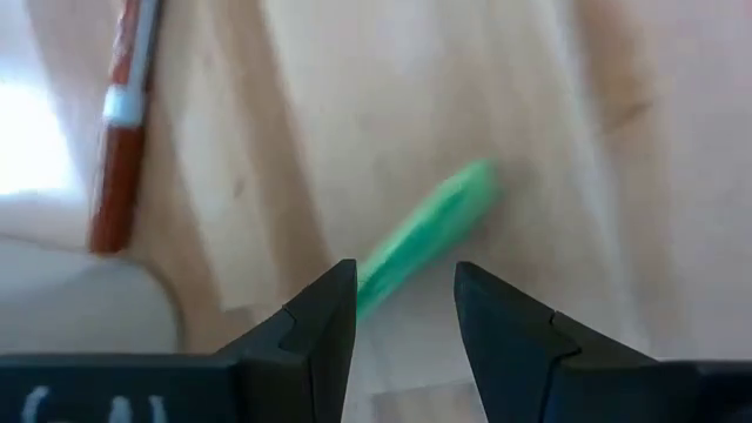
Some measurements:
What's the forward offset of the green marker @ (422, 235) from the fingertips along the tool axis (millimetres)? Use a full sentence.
In the pointing direction, the distance still to close between the jaws and the green marker @ (422, 235) is 13 mm.

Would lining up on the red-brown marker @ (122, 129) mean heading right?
No.

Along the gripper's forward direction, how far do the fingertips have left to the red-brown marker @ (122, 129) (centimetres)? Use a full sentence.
Looking down the gripper's axis, the fingertips are behind the red-brown marker @ (122, 129) by 3.4 cm.

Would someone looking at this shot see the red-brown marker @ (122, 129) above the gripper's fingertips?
Yes.

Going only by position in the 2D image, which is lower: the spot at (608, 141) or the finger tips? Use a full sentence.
In the 2D image, the finger tips appear lower than the spot at (608, 141).

